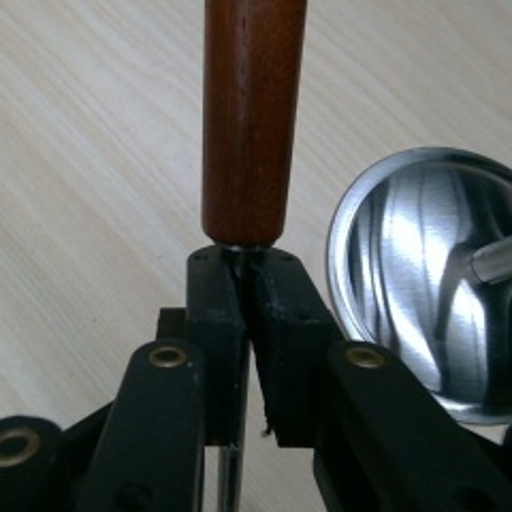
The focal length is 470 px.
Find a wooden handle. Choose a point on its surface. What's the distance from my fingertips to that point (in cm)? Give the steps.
Where the fingertips would meet: at (236, 282), depth ≈ 11.2 cm
Wooden handle: at (254, 26), depth ≈ 7.7 cm
Ahead = object depth − fingertip depth = 7.7 − 11.2 = -3.5 cm
Right of the fingertips ≈ 0.0 cm
Down from the fingertips ≈ -4.5 cm
Straight-line distance = √(ahead² + right² + down²) = √((-3.5)² + 0.0² + (-4.5)²) = 5.7 cm
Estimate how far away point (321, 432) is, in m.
0.076
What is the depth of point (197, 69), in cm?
26.4
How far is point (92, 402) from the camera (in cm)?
20.7
